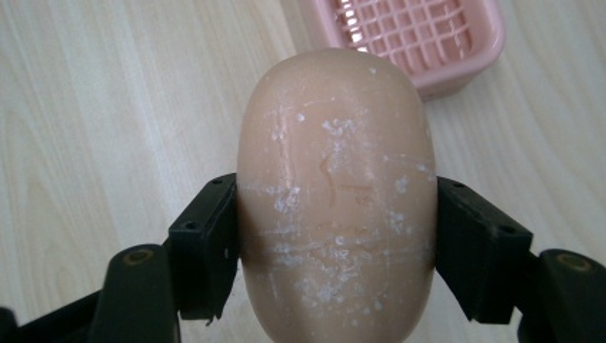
[request] The surface at x=520, y=22 — depth? Answer in a sentence.
[reply] It's about 7.2 in away.
[request] How far does the camera sit from the soap at x=336, y=207? Tell me briefly.
[reply] About 2.8 in from the camera.
[request] How much further from the lens than the surface at x=109, y=305 is the surface at x=160, y=162? Answer in a sentence.
[reply] The gap is 4.9 in.
[request] Straight-line distance, the surface at x=242, y=60 to the surface at x=109, y=305? Tell me briefly.
[reply] Somewhere around 6.1 in.
[request] I want to know how far the surface at x=160, y=162 is from the soap at x=336, y=207. Tell me briefly.
[reply] Roughly 5.5 in.
[request] Depth of the surface at x=220, y=327 from the viewer? Tell me briefly.
[reply] Close to 6.8 in.
